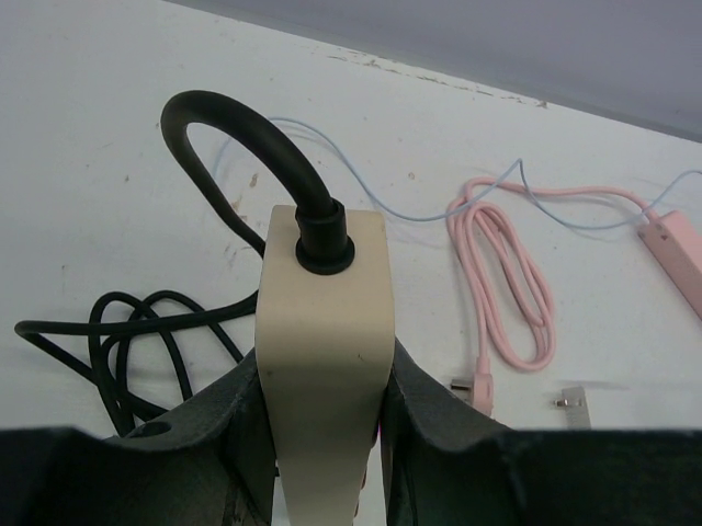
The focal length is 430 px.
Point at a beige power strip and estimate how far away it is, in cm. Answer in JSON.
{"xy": [325, 328], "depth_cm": 9.4}
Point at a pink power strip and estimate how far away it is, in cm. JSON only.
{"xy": [671, 238], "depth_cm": 47.1}
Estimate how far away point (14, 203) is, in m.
0.332
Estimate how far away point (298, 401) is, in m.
0.106
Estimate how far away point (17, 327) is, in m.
0.299
